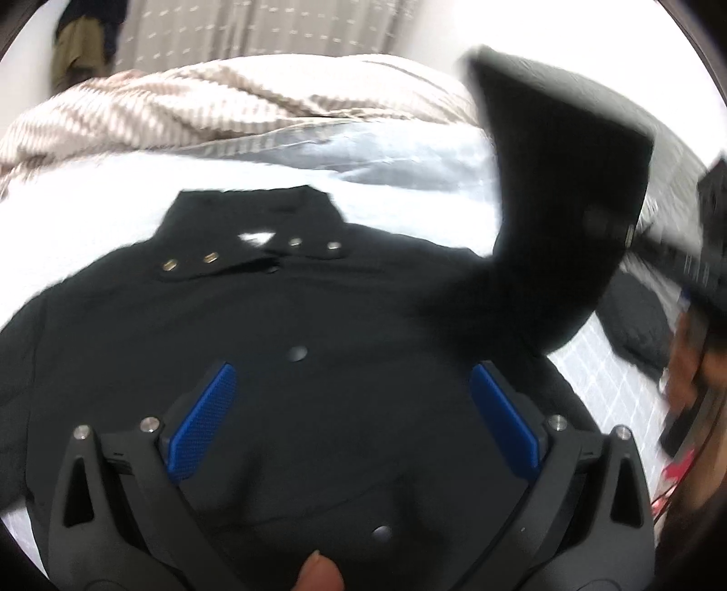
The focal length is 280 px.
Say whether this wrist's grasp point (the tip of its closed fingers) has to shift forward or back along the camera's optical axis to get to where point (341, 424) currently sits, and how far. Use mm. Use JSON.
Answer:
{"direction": "forward", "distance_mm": 59}

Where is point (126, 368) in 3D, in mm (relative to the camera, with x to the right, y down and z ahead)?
(-176, 55, 157)

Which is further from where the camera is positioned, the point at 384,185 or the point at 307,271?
the point at 384,185

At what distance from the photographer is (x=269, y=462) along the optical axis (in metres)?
0.154

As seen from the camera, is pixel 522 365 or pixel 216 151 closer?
pixel 522 365

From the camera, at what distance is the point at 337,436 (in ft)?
0.597

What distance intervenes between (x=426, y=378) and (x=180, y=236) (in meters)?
0.293

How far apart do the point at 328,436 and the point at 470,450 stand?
0.119 meters

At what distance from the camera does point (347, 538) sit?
0.422ft

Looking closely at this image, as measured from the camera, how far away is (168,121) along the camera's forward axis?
0.372m

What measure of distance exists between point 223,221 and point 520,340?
388mm

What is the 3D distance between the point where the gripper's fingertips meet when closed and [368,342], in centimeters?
12.4

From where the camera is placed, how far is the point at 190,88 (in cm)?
36.8

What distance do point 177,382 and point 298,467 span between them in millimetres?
106

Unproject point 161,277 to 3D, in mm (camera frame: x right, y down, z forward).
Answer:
(-186, -19, 222)

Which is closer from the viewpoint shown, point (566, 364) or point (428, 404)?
point (428, 404)

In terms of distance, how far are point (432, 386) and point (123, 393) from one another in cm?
25.6

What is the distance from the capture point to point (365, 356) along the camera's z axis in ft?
0.791

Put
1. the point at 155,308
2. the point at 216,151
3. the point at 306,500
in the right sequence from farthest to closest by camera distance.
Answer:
the point at 216,151, the point at 155,308, the point at 306,500

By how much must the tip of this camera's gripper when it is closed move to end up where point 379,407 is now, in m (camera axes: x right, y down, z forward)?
(0.019, 0.051, 0.078)

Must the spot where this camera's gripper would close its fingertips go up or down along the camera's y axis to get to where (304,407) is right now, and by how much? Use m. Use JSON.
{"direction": "down", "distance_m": 0.045}

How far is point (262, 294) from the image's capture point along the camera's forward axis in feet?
0.826

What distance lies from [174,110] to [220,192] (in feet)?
0.888

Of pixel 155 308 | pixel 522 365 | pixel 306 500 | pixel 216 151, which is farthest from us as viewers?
pixel 216 151

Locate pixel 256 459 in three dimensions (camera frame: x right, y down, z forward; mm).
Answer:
(-65, 105, 152)

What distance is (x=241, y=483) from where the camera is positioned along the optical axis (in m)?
0.137

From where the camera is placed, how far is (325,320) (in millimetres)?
257
